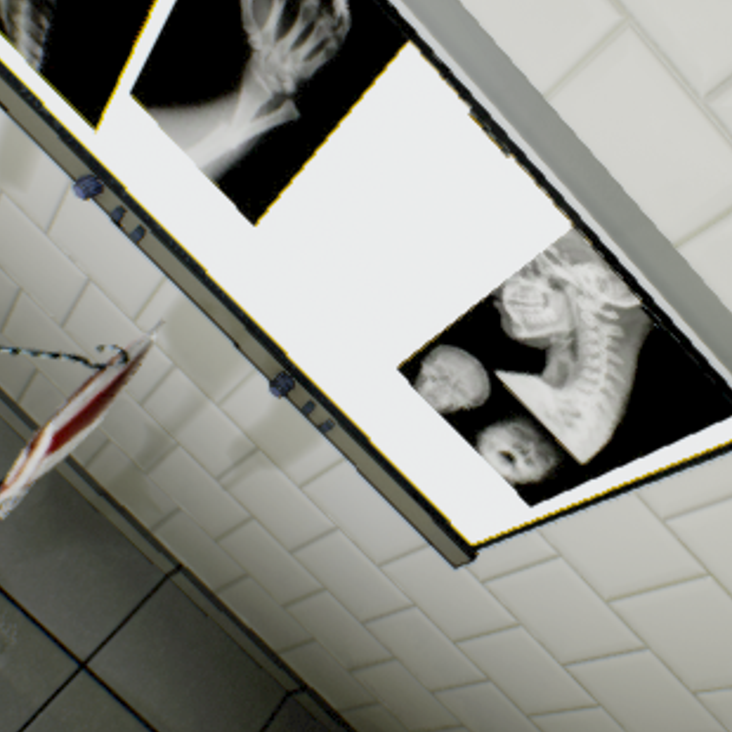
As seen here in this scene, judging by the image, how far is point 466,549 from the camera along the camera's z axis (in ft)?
4.41

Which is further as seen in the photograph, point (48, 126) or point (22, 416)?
point (22, 416)

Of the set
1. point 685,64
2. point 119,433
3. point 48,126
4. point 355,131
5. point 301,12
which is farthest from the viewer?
point 119,433

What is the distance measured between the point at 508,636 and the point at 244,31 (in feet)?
4.28

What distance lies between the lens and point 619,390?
958 mm

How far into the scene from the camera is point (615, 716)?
5.34ft

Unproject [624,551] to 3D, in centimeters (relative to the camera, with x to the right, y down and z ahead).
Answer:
(45, 32, 130)

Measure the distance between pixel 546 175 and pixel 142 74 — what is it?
622mm

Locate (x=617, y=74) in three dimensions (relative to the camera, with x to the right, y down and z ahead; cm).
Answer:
(29, -34, 80)

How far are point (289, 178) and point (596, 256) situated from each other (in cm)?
45

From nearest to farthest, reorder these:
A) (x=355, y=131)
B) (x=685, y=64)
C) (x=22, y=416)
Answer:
(x=685, y=64) < (x=355, y=131) < (x=22, y=416)

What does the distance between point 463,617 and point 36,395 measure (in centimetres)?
127

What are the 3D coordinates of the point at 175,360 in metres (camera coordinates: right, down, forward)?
(-0.38, -0.03, 1.74)

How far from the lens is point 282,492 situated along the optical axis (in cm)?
183

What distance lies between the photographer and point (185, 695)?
2.37 m

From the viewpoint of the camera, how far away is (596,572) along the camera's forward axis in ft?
4.51

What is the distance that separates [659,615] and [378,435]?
60 centimetres

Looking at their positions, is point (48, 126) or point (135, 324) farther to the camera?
point (135, 324)

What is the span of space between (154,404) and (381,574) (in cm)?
65

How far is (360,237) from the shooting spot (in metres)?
1.06

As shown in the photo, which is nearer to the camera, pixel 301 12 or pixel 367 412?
pixel 301 12

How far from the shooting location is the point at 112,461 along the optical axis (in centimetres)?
223

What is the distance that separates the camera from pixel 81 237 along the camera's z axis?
1656 mm
